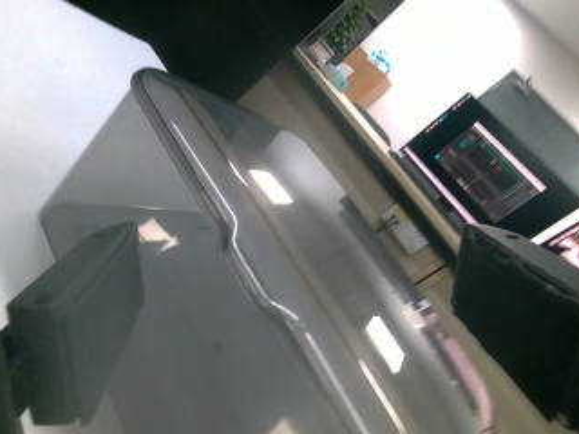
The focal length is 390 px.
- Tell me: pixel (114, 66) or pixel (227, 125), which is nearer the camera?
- Pixel (227, 125)
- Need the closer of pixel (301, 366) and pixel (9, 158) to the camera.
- Pixel (301, 366)
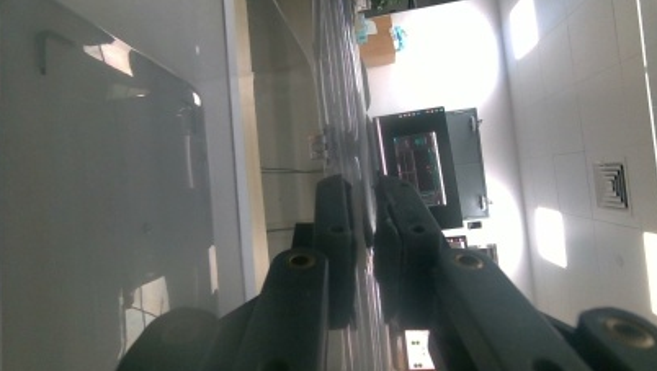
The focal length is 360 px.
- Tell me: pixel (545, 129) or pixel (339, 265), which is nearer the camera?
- Pixel (339, 265)
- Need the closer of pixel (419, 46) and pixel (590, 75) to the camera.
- Pixel (590, 75)
